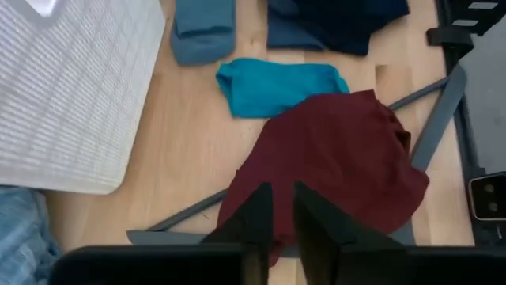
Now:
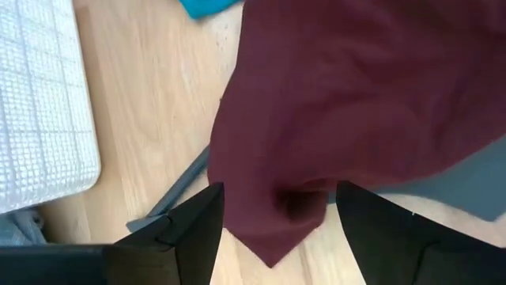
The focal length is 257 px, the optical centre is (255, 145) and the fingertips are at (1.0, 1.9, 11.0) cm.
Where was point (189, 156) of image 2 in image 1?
[195, 198]
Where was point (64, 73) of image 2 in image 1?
[123, 100]
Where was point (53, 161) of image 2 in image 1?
[99, 165]
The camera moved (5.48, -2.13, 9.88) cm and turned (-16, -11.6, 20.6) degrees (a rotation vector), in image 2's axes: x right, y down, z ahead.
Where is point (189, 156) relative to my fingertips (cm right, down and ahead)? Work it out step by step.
Same point in image 1: (195, 198)
Lens distortion: small
Without the rotation = (195, 198) rotated by (16, 11.6, -20.6) degrees = (257, 134)
Shift in x = 257 − 189 = 68 px
Pixels from centre = 257 − 255 = 2 px
Depth = (focal length × move right − pixels from centre × move ahead) / shift = (257 × 5.48 − 2 × 9.88) / 68 = (1408.36 − 19.76) / 68 = 1388.6 / 68 = 20.4 cm
Right of the camera = (x − centre x) × depth / focal length = (189 − 255) × 20.4 / 257 = -5.2 cm
Down from the camera = (y − centre y) × depth / focal length = (156 − 145) × 20.4 / 257 = 0.9 cm
From the fingertips = (right, down, depth) − fingertips = (-5.2, 0.9, 20.4) − (1.0, 1.9, 11.0) = (-6.2, -1.0, 9.4) cm
If I closed now, would that point be between the fingertips? no
